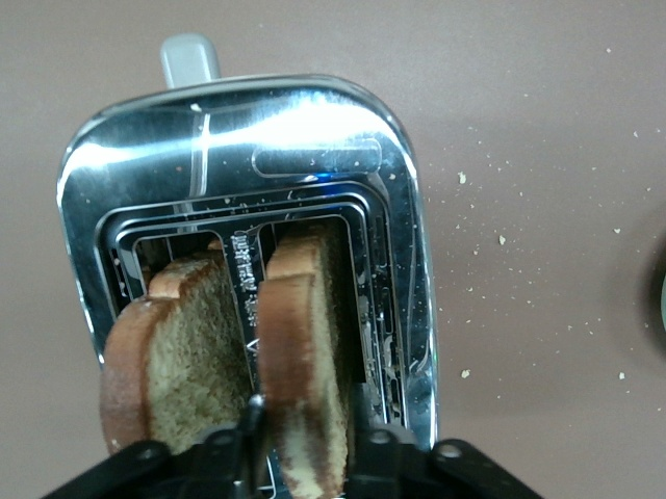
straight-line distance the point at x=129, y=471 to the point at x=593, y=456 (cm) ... 46.7
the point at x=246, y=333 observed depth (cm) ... 17.2
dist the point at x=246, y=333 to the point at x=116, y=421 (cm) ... 5.6
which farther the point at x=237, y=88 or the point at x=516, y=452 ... point at x=516, y=452
